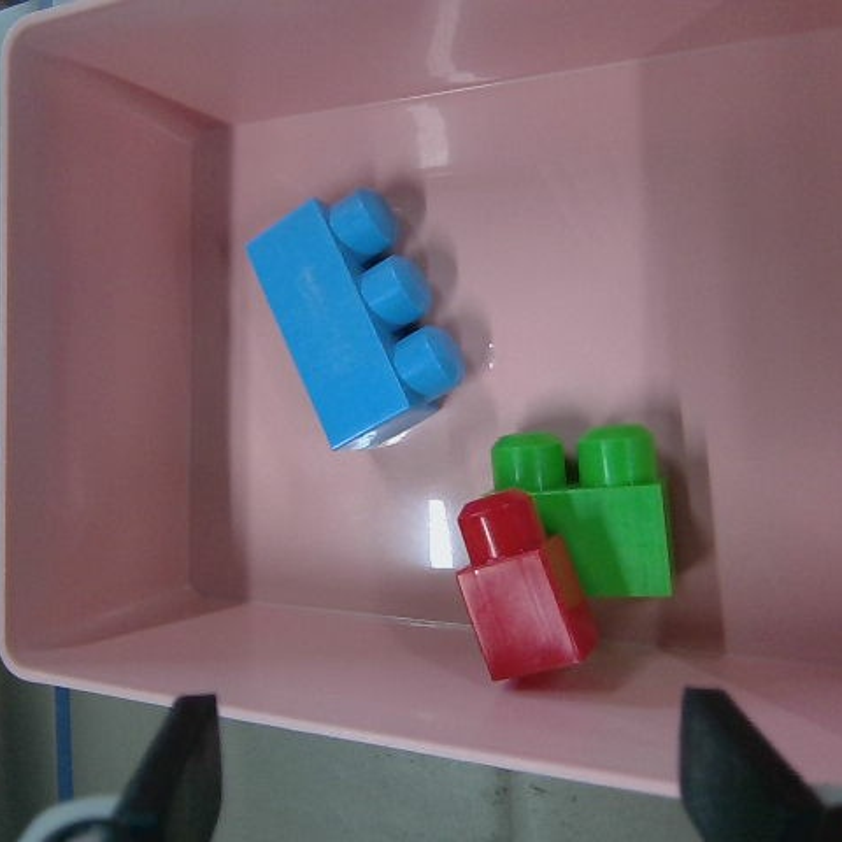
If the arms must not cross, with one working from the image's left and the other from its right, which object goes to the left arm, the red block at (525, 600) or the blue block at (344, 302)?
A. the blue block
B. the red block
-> A
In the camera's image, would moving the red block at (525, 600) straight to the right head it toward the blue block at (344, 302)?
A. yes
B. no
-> B
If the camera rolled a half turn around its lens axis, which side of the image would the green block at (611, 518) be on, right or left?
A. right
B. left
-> B
